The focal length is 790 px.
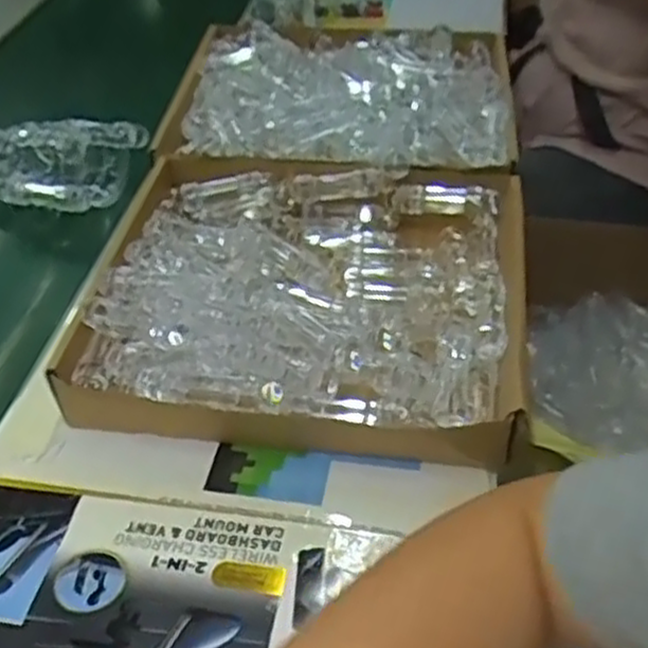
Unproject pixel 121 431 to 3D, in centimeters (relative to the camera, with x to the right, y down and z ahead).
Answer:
(-13.7, 7.3, 53.2)

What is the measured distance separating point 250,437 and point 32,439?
5.81 inches

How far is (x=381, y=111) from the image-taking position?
71.5 cm

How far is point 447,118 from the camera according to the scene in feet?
2.342

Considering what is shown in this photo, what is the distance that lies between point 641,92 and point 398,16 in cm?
43.7

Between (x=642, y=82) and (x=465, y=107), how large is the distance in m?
0.239

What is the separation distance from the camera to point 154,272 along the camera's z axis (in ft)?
1.838

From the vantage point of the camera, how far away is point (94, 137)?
29.96 inches

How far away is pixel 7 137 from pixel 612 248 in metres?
0.621

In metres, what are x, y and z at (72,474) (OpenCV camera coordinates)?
(-0.166, 0.100, 0.519)

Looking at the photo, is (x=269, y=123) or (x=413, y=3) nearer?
(x=269, y=123)

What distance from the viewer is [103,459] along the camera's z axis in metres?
0.529

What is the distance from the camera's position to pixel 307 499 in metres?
0.496

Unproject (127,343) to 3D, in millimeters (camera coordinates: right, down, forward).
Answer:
(-128, 13, 517)

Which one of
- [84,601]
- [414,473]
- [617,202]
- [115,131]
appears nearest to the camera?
[84,601]

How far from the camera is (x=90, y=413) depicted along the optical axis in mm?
517

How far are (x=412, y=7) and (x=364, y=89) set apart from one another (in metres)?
0.471

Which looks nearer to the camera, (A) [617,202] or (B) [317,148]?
(B) [317,148]

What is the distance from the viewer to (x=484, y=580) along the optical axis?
0.353 metres

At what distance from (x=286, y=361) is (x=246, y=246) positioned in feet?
0.444

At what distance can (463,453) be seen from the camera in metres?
0.493

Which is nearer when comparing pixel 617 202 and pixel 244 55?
pixel 244 55

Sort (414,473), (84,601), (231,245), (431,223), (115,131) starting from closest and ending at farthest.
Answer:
(84,601) < (414,473) < (231,245) < (431,223) < (115,131)
